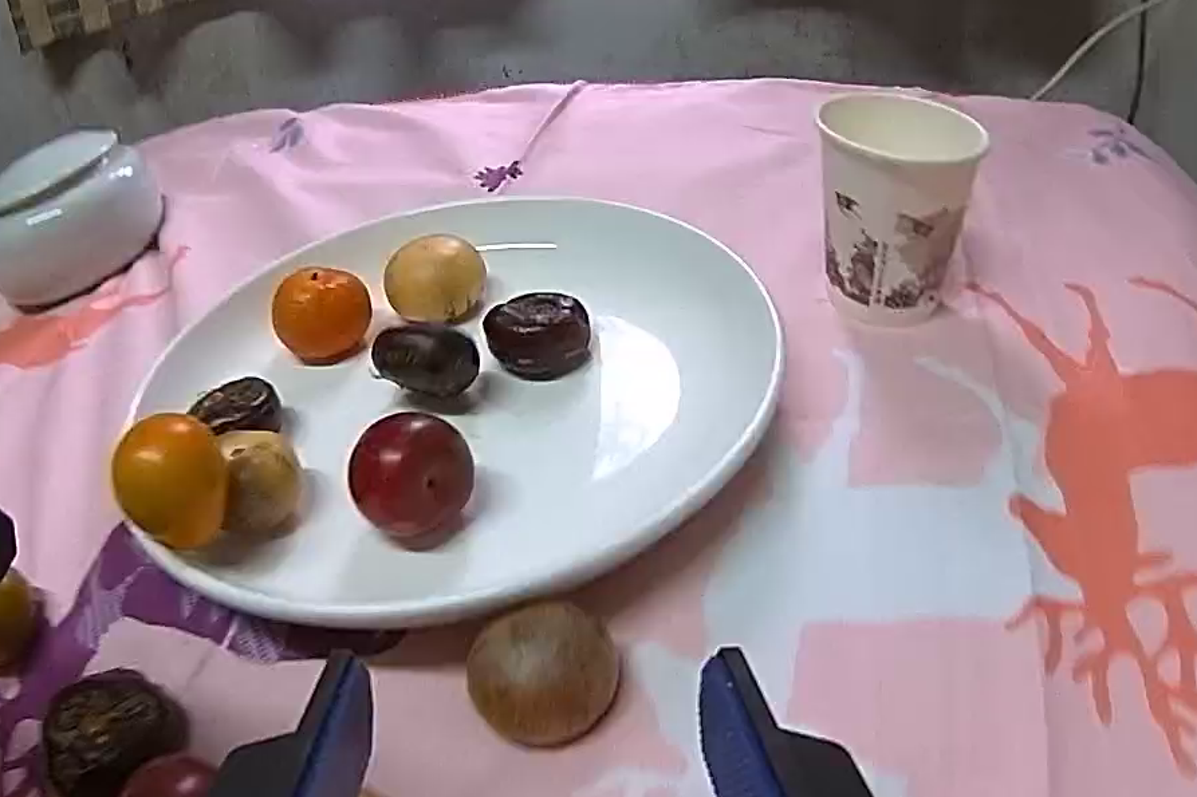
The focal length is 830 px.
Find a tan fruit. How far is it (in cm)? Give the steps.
Pixel: (544, 673)
Edge pixels: (475, 708), (615, 643)
Size in the image = √((615 - 475)² + (708 - 643)²) = 154 px
Real size ≈ 4.1 cm
Distance from the camera = focal length · real size / size in the image = 830 · 4.1 / 154 = 22.1 cm
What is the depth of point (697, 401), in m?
0.30
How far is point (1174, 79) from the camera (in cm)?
71.9
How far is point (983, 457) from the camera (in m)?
0.26
